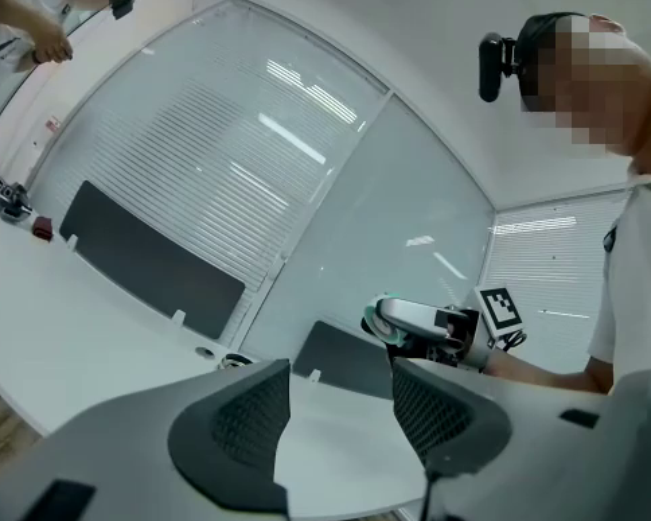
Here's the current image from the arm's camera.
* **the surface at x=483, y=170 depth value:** 1.328 m
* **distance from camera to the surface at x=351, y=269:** 0.913 m
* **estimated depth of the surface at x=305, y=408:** 0.570 m
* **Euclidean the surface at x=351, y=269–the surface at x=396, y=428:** 0.694 m
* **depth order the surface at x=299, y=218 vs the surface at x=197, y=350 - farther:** The surface at x=299, y=218
